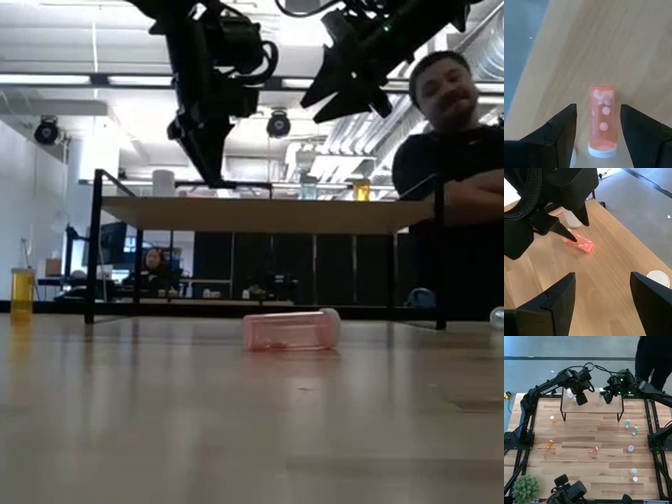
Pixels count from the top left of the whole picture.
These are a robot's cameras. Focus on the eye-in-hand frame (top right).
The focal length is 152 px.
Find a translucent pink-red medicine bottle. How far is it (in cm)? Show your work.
Position in the image: (604, 120)
Opposite edges: (602, 157), (604, 86)
Span in pixels = sqrt((604 - 602)**2 + (157 - 86)**2) = 71 px
True span ~ 6.9 cm
Depth = focal length * true span / span in pixels = 152 * 6.9 / 71 = 14.8 cm
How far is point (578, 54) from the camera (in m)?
0.15
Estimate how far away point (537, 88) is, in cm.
16.3
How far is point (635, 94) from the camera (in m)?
0.15
